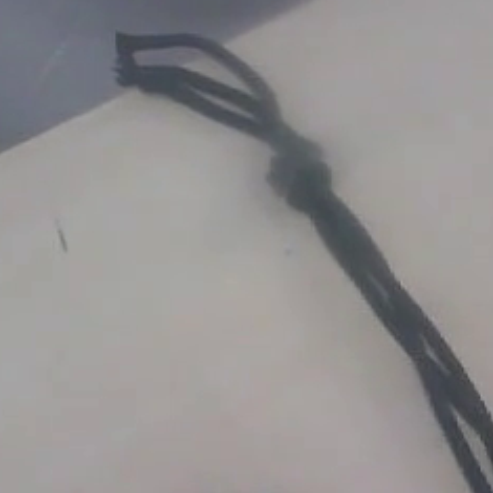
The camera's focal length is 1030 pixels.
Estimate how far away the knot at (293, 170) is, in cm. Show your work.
Actual size ~ 3.1 cm
Endpoints: (275, 189), (317, 148)
Size in the image = sqrt((317 - 275)**2 + (189 - 148)**2) = 59 px
Depth = focal length * actual size / size in the image = 1030 * 3.1 / 59 = 54.1 cm
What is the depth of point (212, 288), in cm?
50.2
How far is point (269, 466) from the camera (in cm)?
43.5
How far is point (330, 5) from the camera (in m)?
0.617
